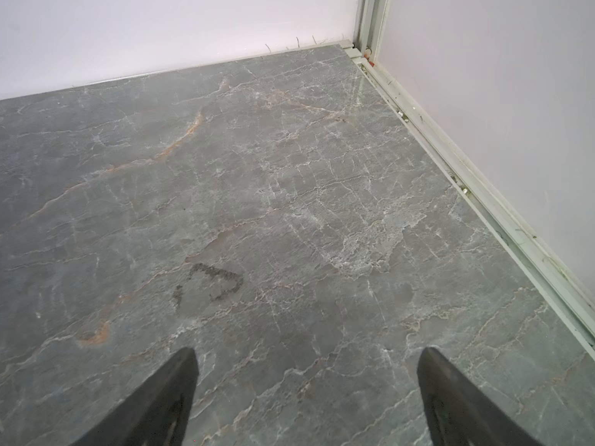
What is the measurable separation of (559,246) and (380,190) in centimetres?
18.6

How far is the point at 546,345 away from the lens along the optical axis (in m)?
0.171

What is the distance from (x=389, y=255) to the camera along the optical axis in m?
0.206

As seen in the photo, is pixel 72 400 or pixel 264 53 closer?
pixel 72 400

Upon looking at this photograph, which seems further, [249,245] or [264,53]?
[264,53]

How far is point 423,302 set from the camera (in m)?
0.186

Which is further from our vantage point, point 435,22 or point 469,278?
point 435,22

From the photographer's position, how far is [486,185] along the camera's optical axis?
295 mm

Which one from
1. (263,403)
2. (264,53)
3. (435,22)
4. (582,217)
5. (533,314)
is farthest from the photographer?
(264,53)

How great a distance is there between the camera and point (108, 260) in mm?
209

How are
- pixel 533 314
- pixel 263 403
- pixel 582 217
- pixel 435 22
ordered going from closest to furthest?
pixel 263 403 < pixel 533 314 < pixel 582 217 < pixel 435 22

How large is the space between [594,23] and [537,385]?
24.5 cm

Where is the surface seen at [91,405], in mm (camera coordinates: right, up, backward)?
(-121, -101, -161)

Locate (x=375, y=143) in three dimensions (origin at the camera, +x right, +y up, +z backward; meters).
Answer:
(0.084, 0.080, -0.271)

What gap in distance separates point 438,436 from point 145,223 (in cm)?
23.4

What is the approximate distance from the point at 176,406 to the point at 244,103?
11.46 inches

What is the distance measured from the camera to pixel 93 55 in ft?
1.114

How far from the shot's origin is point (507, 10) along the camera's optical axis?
227 millimetres

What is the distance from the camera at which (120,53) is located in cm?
34.7

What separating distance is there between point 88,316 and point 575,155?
1.319ft

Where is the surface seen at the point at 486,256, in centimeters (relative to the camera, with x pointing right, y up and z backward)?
(15.4, -2.5, -20.4)

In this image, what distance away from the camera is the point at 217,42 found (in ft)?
1.220

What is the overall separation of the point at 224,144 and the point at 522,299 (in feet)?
0.950
